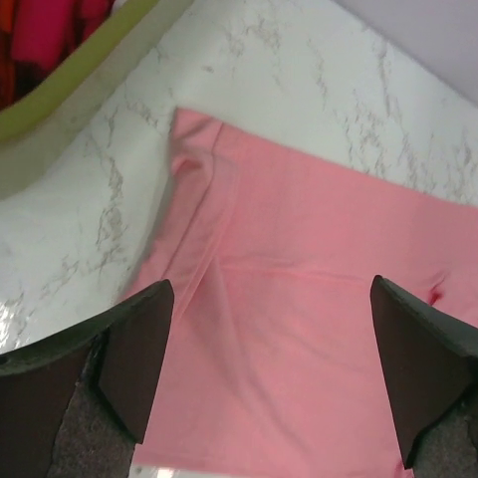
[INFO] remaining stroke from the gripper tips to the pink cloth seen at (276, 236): 6.5 in.
